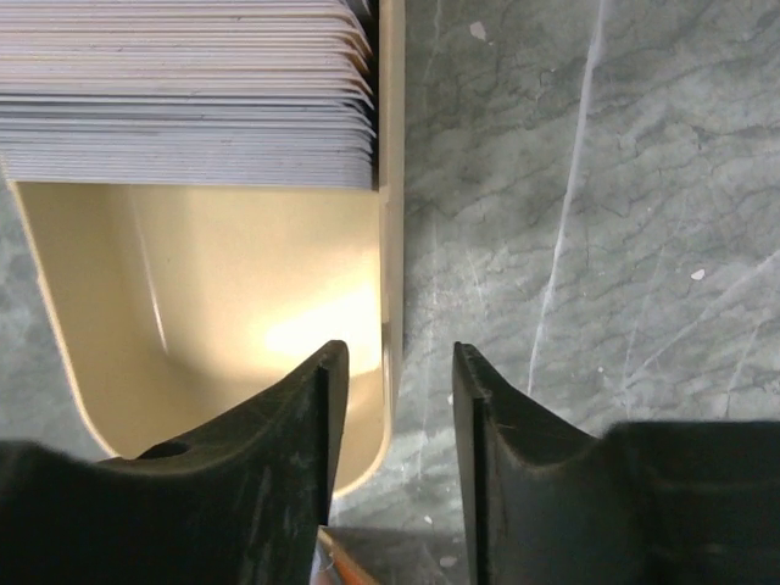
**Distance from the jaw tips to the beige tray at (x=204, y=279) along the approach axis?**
1.8 in.

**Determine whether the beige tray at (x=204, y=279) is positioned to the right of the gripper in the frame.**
Nope.

